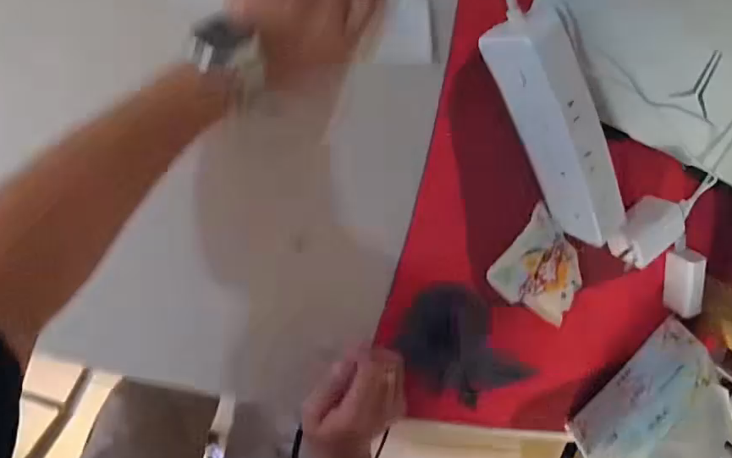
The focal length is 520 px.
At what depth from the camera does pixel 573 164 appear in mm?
367

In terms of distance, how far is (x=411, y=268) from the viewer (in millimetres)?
428

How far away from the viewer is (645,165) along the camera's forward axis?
43.9 cm

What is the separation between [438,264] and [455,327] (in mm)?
58

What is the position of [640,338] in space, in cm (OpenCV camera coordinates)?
(30.4, 11.0, 49.7)

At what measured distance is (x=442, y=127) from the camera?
1.344 feet

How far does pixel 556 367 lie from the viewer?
1.528 ft

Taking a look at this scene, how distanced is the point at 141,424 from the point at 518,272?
0.52 m

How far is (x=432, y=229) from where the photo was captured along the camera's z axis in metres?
0.42

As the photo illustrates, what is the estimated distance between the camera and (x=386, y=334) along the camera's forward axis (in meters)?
0.44

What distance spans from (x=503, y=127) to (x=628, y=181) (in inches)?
5.29

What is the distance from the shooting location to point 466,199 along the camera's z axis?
418 mm

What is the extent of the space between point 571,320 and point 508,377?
7.8 cm

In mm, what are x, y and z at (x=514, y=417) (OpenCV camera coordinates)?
(156, 180, 480)

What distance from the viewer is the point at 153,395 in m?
0.64

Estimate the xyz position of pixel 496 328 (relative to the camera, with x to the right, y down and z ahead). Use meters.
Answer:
(0.118, 0.084, 0.443)
